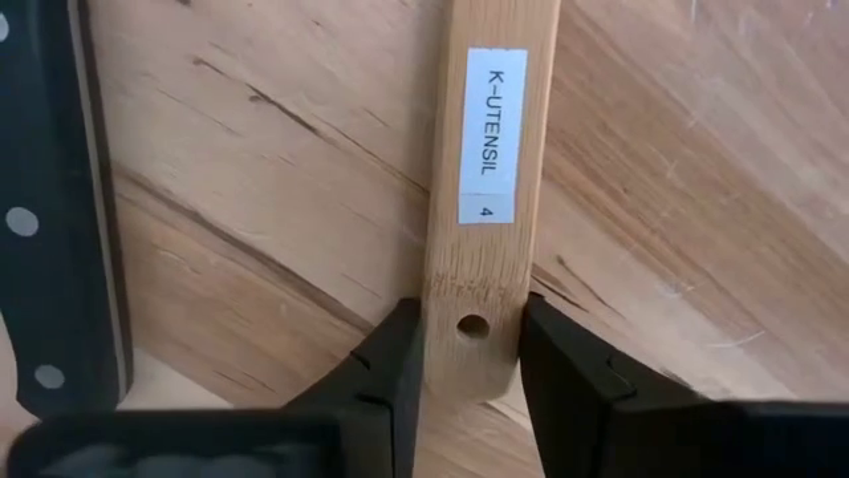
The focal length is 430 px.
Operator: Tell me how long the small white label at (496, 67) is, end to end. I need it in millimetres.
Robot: 34
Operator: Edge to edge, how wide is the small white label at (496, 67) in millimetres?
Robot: 12
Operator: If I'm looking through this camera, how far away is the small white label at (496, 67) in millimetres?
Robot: 84
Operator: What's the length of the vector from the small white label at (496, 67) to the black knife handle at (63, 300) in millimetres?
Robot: 102
